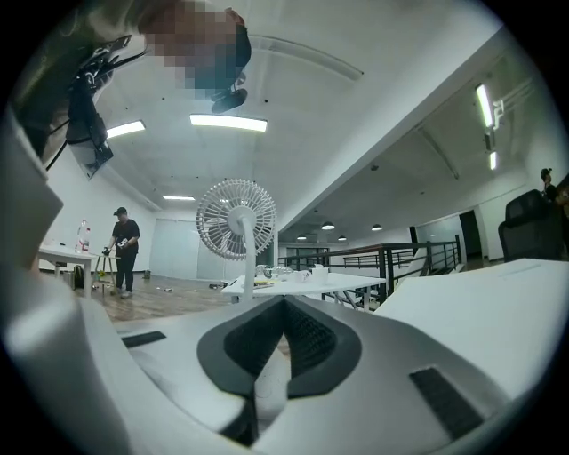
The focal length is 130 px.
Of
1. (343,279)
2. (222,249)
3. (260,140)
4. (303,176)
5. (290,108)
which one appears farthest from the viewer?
(303,176)

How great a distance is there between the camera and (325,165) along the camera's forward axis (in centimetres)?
235.9

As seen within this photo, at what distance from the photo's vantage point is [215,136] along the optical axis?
8.454 ft

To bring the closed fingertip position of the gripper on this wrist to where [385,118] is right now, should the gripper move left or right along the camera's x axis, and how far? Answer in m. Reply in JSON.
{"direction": "right", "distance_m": 1.157}

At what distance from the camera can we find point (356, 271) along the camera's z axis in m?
6.508

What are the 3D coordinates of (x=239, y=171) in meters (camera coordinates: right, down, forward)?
(-1.399, -1.693, 3.981)

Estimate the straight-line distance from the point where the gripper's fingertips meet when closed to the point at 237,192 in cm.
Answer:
16.6

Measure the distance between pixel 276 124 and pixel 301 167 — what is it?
1.349 metres

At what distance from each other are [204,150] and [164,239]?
12.201 feet

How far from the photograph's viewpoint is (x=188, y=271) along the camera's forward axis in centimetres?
414.1

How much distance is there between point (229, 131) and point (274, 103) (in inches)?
46.10

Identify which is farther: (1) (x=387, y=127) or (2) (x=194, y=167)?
(2) (x=194, y=167)

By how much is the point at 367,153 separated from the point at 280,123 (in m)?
1.905

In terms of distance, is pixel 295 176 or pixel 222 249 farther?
pixel 295 176

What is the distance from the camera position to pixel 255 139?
9.199ft

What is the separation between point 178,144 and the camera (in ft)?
8.446

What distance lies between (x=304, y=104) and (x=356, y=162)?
152.2 cm

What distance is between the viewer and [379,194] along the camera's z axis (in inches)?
161.67

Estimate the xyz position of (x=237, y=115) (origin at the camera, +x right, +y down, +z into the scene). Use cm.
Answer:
(-90.2, -217.2, 212.2)

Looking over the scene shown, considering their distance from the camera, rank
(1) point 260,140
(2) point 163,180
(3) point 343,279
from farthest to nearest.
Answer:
(2) point 163,180
(1) point 260,140
(3) point 343,279

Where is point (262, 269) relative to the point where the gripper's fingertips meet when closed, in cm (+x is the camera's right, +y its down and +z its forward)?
(-14.1, 26.2, 80.5)

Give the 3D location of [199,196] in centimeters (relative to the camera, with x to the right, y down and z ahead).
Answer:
(-339.4, -114.5, 483.8)

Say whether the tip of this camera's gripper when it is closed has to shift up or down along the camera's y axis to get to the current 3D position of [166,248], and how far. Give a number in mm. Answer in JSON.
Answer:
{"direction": "down", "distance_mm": 826}

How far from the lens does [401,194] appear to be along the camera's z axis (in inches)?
153.88

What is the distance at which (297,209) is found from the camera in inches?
145.70

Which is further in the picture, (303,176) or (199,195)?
(199,195)

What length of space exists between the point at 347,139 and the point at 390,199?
13.187ft
